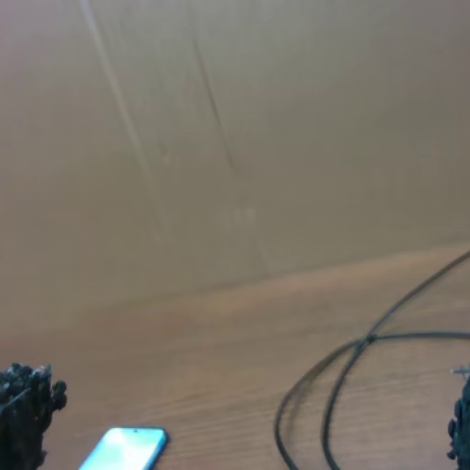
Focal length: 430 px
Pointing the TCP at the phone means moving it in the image down.
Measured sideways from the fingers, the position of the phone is 12.4 cm left.
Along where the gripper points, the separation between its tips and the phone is 20.9 cm.
